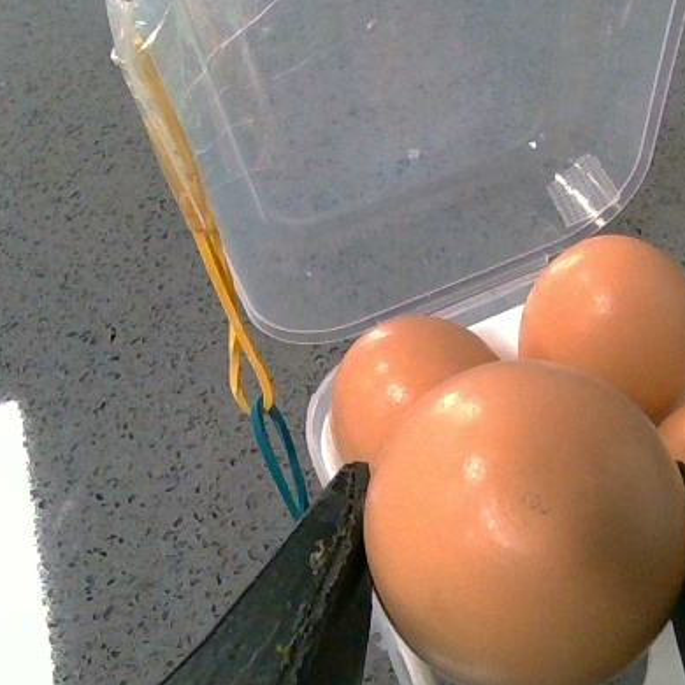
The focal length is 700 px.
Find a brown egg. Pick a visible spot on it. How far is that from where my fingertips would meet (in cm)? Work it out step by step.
Where the fingertips would meet: at (500, 488), depth ≈ 10.0 cm
Brown egg: at (527, 515), depth ≈ 7.7 cm
Forward = object depth - fingertip depth = 7.7 - 10.0 = -2.3 cm
Right of the fingertips ≈ 0.1 cm
Down from the fingertips ≈ -0.2 cm
Straight-line distance = √(forward² + right² + down²) = √((-2.3)² + 0.1² + (-0.2)²) = 2.3 cm
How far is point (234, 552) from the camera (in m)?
0.179
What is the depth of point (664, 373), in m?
0.147
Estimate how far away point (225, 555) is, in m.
0.178
